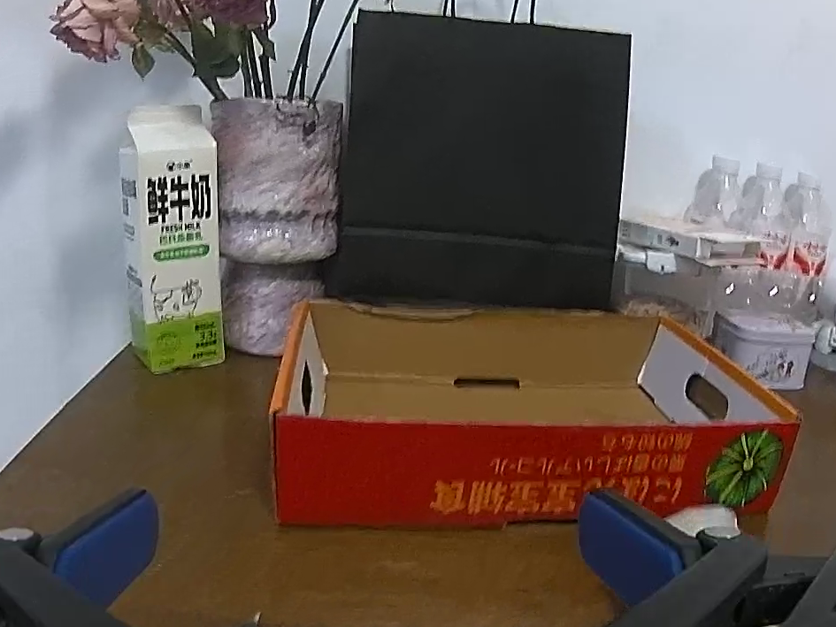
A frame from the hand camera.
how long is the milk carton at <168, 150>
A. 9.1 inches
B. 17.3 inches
A. 9.1 inches
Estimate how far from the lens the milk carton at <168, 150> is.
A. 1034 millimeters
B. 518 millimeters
B. 518 millimeters
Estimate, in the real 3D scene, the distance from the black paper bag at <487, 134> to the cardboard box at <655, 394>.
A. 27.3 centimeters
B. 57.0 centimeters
A. 27.3 centimeters
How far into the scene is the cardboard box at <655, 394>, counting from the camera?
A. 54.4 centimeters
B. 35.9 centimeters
A. 54.4 centimeters
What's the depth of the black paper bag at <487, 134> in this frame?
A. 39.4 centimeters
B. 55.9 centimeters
B. 55.9 centimeters
